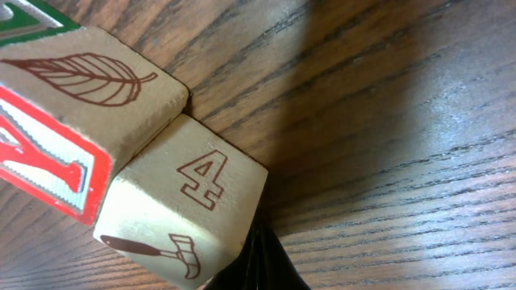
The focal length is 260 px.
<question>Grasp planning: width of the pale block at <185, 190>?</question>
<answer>1.2 in</answer>
